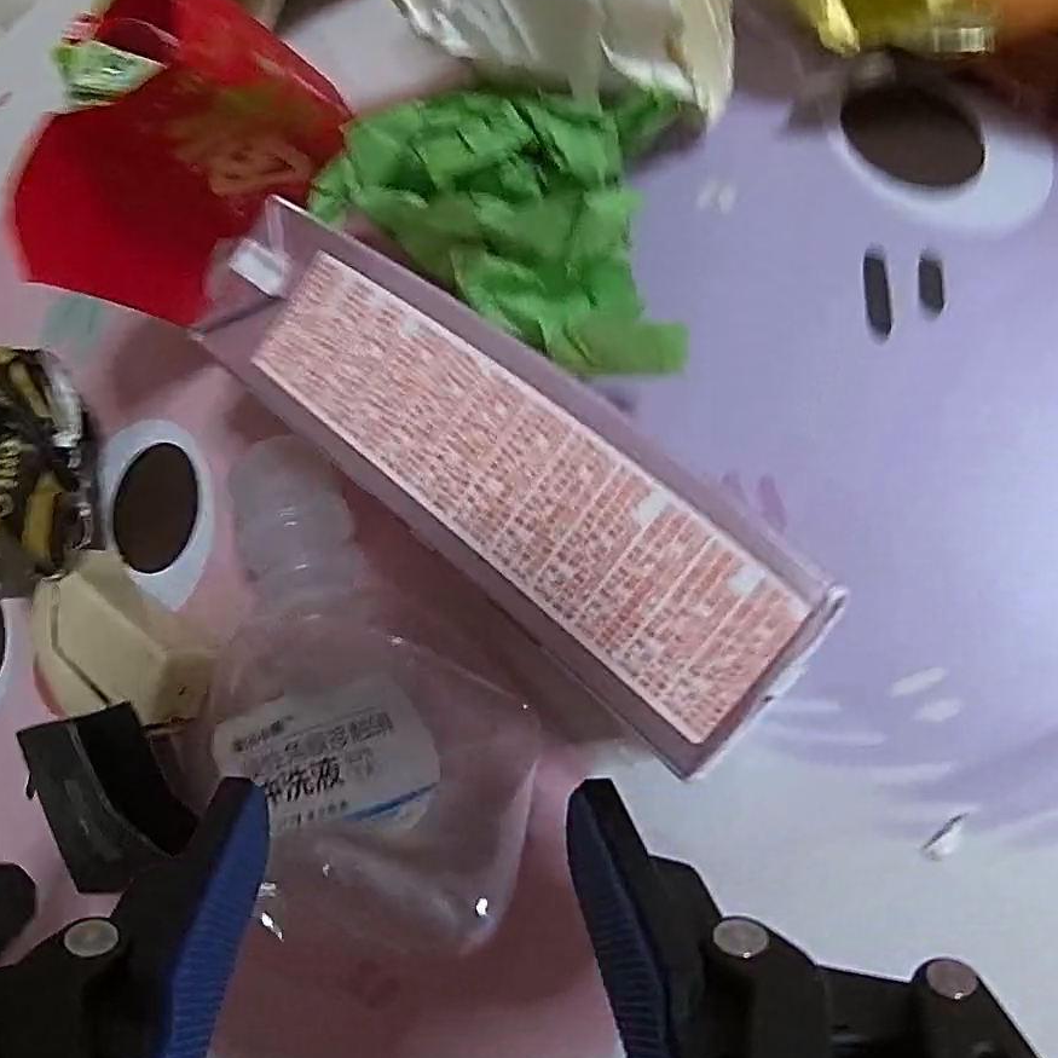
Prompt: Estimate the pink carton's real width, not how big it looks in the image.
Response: 3.3 cm.

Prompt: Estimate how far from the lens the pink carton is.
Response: 10.8 cm.

